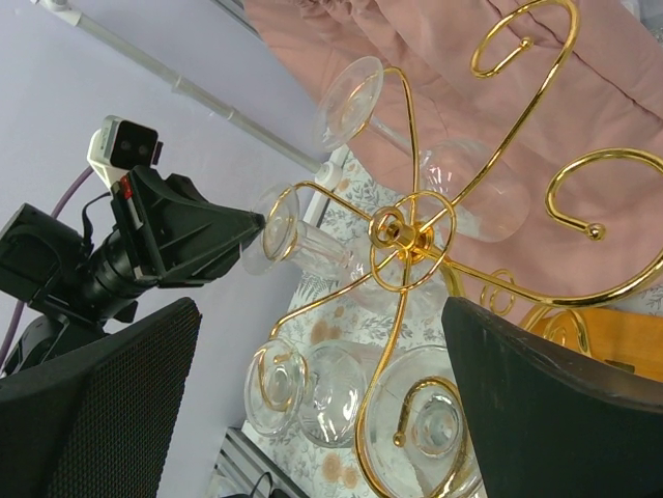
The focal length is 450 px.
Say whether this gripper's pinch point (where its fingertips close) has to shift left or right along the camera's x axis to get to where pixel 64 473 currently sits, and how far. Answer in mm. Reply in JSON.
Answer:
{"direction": "left", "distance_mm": 41}

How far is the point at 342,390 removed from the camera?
0.278 metres

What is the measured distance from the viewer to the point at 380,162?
2.146ft

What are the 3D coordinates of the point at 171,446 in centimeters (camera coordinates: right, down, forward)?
(-29.4, 36.2, 80.8)

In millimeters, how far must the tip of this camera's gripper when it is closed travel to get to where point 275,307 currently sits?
763

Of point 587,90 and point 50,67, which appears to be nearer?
point 587,90

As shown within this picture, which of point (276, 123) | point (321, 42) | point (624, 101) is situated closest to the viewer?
point (624, 101)

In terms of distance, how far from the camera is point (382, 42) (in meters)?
0.409

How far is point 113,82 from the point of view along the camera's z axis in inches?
27.42

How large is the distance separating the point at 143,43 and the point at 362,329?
1.885ft

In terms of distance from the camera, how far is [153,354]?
0.110m

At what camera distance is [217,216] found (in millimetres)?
326

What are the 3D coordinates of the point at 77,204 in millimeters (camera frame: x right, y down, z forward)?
(-392, -68, 680)

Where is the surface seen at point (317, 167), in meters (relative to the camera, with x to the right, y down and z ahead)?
(-0.029, -0.166, 0.917)

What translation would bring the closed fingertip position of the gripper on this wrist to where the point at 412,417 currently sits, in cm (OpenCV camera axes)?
(3.4, 4.3, 1.9)

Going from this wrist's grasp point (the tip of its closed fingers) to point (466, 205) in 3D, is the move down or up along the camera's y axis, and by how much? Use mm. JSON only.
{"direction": "up", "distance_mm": 54}

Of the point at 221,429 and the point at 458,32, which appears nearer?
the point at 458,32

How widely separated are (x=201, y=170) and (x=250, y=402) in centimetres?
59.7

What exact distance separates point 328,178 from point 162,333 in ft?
2.665

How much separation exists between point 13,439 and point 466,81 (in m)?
0.366

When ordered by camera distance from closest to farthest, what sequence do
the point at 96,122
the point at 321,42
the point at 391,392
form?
the point at 391,392
the point at 321,42
the point at 96,122

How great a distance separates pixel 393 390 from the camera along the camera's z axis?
0.579 feet

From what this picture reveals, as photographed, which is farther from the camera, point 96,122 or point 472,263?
point 96,122

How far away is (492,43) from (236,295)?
26.14 inches

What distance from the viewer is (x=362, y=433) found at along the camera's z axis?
0.181 m

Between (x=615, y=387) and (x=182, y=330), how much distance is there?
10.8cm

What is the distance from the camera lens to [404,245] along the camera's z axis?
231mm
